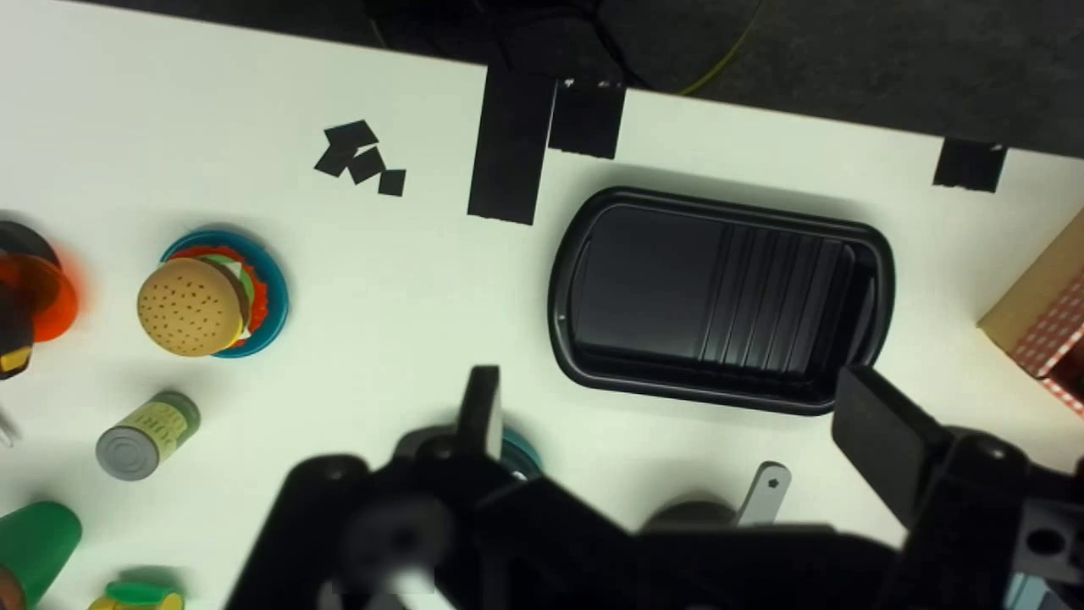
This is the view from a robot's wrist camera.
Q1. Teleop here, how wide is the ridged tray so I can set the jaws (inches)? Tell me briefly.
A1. For the ridged tray, the width is 6.0 inches.

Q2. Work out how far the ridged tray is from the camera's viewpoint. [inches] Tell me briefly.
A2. The ridged tray has a depth from the camera of 18.9 inches.

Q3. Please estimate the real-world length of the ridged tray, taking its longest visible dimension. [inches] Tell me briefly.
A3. The true length of the ridged tray, not its pixel size, is 10.0 inches.

